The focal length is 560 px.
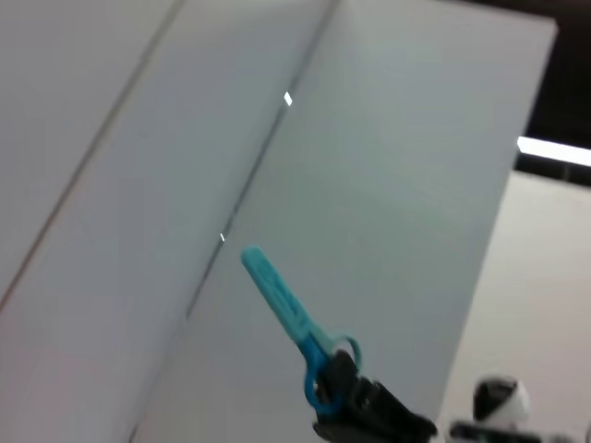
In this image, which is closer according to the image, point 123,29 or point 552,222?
point 123,29

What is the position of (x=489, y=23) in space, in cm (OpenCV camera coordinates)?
(35.3, -35.3, 99.8)

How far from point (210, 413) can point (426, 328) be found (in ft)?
1.103

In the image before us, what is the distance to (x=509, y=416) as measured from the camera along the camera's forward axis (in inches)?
74.59

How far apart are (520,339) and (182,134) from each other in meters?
2.515

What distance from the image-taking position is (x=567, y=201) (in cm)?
301.4

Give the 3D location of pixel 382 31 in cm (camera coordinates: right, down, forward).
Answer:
(16.9, -34.7, 102.1)

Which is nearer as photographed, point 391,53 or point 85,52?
point 85,52

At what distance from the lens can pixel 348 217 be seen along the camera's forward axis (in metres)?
0.898

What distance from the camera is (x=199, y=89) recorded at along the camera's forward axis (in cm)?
67.3

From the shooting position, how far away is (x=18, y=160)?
17.42 inches

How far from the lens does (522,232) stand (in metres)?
2.964

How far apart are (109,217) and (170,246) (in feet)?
0.528

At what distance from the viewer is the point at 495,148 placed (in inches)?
35.71

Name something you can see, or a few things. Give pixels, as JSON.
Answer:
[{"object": "blue scissors", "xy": [288, 309]}]

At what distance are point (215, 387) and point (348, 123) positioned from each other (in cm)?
48.1

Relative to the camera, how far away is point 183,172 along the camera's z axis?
70.0 centimetres
